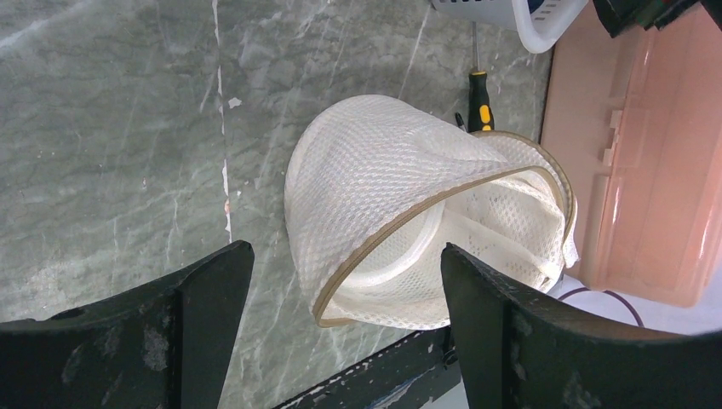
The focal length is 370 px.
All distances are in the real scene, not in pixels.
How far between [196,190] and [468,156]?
17.4 centimetres

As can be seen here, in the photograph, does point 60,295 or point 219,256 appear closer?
point 219,256

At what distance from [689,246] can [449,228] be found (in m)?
0.315

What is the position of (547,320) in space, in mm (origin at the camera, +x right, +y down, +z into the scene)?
(37, 23, 72)

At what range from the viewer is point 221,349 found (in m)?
0.118

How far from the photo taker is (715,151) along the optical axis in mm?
397

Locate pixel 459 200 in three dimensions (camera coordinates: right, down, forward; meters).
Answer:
(0.090, -0.006, 0.333)

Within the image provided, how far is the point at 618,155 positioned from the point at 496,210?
0.263m

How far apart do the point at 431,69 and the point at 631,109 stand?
0.858 ft

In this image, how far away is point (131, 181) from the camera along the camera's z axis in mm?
211

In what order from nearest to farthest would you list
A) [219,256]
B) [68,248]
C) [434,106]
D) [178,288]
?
[178,288]
[219,256]
[68,248]
[434,106]

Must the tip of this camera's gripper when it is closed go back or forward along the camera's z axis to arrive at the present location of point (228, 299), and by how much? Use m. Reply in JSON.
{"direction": "back", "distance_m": 0.027}

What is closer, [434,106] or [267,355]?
[267,355]

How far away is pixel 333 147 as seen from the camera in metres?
0.232

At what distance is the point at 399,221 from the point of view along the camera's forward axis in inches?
6.55

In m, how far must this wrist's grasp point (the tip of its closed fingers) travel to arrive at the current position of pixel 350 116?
0.133

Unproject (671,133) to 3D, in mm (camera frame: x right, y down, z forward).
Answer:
(357, -84, 416)

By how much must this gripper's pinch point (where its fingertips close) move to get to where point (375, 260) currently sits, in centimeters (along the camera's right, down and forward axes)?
(2.0, 3.1, 18.6)

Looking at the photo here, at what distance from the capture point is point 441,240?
0.347m

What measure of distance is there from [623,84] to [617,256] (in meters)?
0.216

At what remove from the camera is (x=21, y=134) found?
0.578ft

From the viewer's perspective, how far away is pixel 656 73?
1.360 ft

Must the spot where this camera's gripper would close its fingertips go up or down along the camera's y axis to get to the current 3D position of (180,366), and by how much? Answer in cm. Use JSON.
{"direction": "down", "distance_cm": 2.2}

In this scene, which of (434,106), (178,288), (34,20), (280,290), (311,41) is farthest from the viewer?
(434,106)

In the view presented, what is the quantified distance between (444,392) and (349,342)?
0.759 ft

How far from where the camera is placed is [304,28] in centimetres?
26.0

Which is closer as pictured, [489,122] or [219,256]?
[219,256]
